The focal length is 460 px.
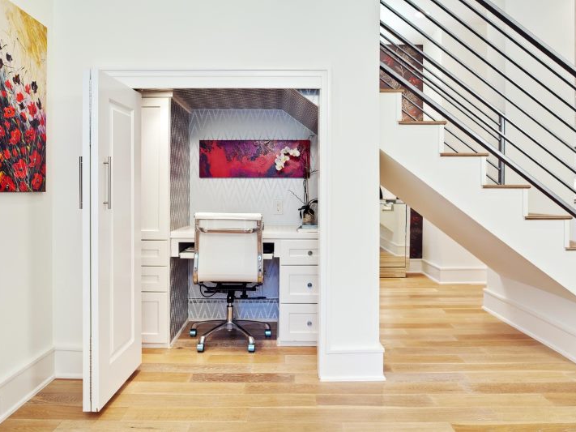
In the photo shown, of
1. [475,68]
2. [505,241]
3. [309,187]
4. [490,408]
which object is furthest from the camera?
[475,68]

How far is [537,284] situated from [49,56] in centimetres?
360

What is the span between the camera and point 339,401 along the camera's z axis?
248 cm

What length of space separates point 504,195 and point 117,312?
7.94ft

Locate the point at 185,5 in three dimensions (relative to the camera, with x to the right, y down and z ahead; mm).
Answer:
(-612, -1253, 2705)

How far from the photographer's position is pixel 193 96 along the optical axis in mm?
3511

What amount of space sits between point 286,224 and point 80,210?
1857 millimetres

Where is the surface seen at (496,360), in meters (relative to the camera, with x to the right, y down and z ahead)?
(1.41, 0.97, 3.12)

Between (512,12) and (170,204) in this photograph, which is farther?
(512,12)

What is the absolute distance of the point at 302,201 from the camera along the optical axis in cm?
410

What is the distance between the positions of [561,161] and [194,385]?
8.40ft

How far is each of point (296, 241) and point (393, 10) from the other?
170cm

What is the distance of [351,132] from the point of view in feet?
9.00

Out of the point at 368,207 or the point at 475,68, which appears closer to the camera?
the point at 368,207

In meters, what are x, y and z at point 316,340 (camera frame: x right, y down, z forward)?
(0.21, 0.93, 3.42)

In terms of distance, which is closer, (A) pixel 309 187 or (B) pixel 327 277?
(B) pixel 327 277

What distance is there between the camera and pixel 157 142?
3.33 meters

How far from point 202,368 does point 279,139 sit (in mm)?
2059

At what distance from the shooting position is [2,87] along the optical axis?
2.20 metres

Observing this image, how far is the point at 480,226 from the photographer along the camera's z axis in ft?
9.64

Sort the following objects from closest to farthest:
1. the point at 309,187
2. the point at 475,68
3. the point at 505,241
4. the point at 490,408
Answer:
the point at 490,408 → the point at 505,241 → the point at 309,187 → the point at 475,68

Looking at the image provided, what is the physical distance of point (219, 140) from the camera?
13.3ft

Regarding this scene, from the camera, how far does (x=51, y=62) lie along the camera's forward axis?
268cm
